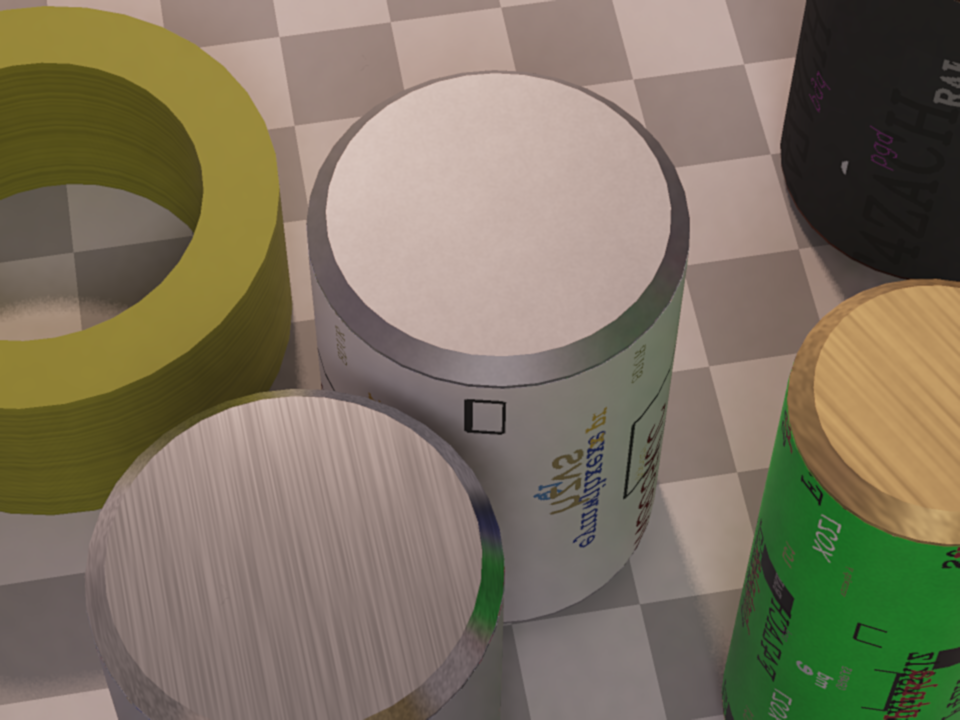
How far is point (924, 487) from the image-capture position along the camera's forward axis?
1.323ft

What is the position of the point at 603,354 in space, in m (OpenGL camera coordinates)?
(0.023, 0.001, -0.449)

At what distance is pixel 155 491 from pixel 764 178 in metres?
0.23

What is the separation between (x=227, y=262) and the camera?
53.0 cm

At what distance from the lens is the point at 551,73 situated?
619mm

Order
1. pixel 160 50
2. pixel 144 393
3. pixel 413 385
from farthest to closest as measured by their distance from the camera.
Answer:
pixel 160 50 → pixel 144 393 → pixel 413 385

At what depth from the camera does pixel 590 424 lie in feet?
1.53

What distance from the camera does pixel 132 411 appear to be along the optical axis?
1.715 ft

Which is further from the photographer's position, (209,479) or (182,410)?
(182,410)

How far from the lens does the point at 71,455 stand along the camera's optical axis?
0.53 meters

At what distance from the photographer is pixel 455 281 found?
1.487ft

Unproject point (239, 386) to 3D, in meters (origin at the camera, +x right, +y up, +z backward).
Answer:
(-0.055, -0.006, -0.549)

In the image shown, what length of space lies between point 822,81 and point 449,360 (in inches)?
5.80

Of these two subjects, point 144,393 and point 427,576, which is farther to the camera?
point 144,393

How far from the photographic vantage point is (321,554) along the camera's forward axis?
423mm

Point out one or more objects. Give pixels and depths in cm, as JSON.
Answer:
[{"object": "can", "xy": [512, 305], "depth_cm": 45.0}]

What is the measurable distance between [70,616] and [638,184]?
16.8 centimetres
